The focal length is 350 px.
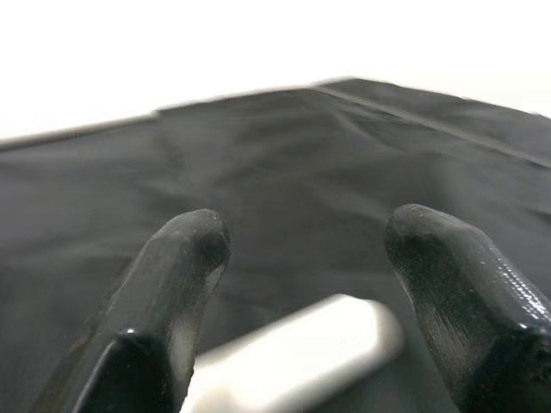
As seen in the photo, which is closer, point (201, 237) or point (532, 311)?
point (532, 311)

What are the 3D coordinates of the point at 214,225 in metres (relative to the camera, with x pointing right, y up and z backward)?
(-0.016, -0.006, -0.088)

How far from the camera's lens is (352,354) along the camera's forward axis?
0.164m

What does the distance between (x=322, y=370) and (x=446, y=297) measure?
10.4cm

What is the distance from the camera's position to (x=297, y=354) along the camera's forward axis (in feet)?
0.508

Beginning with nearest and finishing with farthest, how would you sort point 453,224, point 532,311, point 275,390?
point 532,311
point 453,224
point 275,390

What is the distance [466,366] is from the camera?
0.210ft

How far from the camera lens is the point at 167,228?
7.9 cm

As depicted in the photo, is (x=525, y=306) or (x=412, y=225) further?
(x=412, y=225)

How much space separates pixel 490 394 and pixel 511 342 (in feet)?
0.041

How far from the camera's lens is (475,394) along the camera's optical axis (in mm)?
63

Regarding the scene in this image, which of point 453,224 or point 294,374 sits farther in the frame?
point 294,374

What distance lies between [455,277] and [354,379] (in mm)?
115

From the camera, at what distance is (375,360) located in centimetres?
16.6

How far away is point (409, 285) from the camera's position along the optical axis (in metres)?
0.087

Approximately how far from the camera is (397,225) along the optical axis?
3.63 inches

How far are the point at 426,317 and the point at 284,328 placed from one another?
0.104 m

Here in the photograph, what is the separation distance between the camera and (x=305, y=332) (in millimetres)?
164

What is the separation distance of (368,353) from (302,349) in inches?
1.39

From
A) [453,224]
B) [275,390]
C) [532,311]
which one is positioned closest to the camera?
[532,311]

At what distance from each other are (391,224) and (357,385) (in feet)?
0.321

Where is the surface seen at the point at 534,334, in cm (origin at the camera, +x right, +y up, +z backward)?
(4.0, -2.0, -5.3)

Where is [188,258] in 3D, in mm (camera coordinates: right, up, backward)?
(-18, -11, -70)
